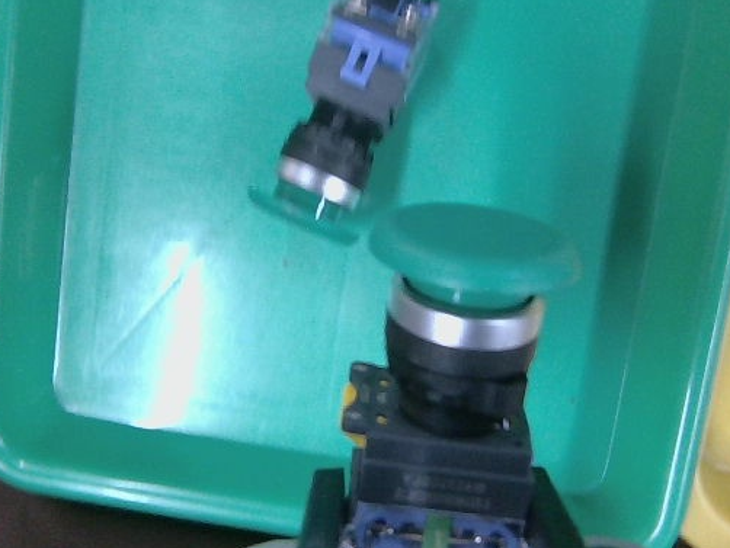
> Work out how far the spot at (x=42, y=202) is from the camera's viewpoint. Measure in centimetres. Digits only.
24
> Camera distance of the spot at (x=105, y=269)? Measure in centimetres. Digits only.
25
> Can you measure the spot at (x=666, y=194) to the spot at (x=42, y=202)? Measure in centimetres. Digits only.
22
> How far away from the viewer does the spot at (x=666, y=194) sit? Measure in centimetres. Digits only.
23
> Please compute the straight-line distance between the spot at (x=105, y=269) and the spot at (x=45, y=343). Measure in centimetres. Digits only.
4
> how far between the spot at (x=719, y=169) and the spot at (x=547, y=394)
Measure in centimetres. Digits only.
10
